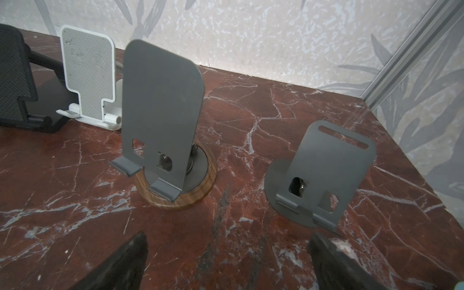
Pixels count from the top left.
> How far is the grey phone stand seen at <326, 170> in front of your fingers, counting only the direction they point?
6.1 cm
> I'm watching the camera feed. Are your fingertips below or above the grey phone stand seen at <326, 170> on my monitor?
below
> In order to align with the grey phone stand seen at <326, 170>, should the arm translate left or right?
right
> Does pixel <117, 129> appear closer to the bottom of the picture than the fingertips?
no
